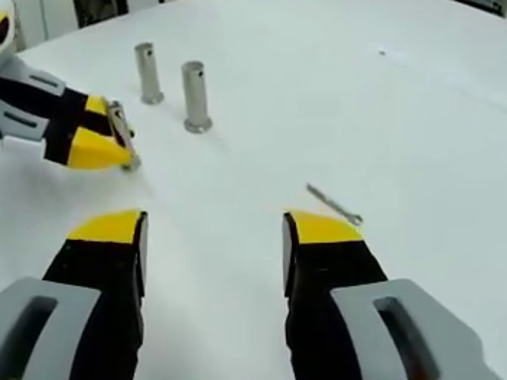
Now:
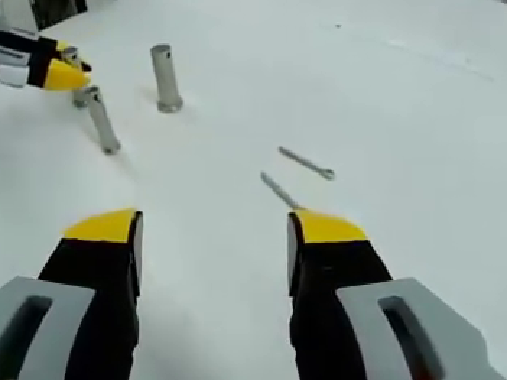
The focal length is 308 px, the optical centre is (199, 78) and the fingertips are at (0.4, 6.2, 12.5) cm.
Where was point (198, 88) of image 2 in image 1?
[229, 110]
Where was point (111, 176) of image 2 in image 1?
[129, 194]
